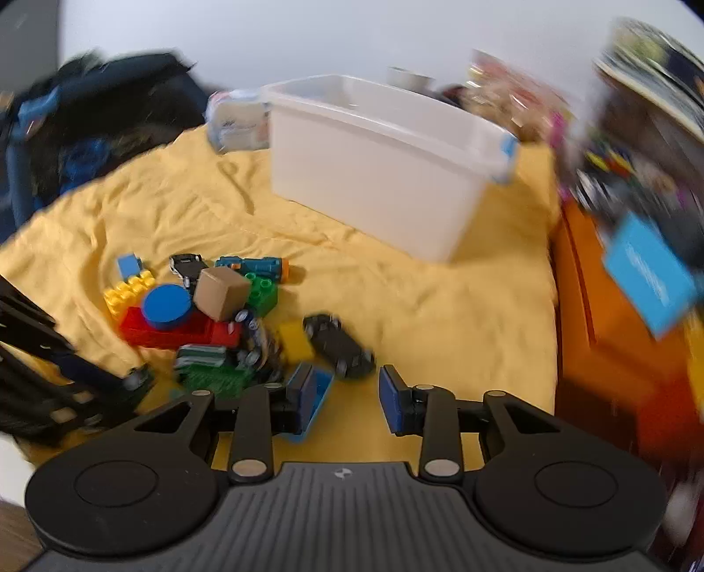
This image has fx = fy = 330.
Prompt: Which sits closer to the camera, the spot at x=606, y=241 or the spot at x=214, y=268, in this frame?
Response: the spot at x=214, y=268

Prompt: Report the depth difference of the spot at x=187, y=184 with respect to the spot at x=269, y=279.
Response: about 3.7 inches

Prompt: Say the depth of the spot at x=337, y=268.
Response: about 12.2 inches

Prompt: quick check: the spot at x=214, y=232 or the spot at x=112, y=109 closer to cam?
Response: the spot at x=214, y=232

